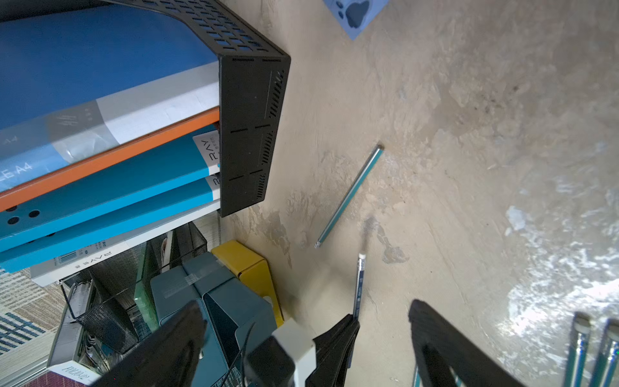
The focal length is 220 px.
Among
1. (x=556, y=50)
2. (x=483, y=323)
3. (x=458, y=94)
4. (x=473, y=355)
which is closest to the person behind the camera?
(x=473, y=355)

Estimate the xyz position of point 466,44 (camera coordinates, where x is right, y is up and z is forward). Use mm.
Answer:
(107, 91, 144)

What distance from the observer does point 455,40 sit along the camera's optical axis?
14.8cm

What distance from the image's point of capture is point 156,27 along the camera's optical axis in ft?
0.96

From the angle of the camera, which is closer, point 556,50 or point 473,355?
point 473,355

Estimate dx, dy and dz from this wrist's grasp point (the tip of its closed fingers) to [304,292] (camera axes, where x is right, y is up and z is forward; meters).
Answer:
(-0.003, -0.136, 0.336)

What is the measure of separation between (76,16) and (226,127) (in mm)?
256

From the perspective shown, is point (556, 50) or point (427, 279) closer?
point (556, 50)

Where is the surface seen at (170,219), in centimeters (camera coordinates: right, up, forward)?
(-21.2, -4.1, 34.1)

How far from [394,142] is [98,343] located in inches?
31.07

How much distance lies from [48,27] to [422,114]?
1.485 ft

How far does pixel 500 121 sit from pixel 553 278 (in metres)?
0.10

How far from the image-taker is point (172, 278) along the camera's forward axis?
52.4 centimetres

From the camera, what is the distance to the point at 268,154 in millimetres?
359

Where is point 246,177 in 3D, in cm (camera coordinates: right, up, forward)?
(-9.8, 2.2, 35.9)

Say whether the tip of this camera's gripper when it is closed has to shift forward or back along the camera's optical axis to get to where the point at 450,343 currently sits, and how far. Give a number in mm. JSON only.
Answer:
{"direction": "back", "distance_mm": 23}

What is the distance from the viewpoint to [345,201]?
269 mm

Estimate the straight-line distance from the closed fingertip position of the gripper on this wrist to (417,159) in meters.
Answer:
0.16

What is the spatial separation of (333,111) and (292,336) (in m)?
0.21

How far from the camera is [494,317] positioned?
0.18 m

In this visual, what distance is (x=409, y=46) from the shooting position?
16.9 cm

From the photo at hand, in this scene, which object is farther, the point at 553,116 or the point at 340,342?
the point at 340,342

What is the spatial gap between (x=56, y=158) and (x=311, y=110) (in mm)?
251

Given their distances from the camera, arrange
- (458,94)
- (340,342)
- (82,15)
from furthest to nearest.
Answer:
(82,15) → (340,342) → (458,94)

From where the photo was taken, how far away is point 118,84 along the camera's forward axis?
23.0 cm

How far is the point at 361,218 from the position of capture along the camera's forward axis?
0.854 ft

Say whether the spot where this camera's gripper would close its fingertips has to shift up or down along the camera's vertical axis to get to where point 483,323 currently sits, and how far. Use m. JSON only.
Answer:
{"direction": "down", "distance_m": 0.057}
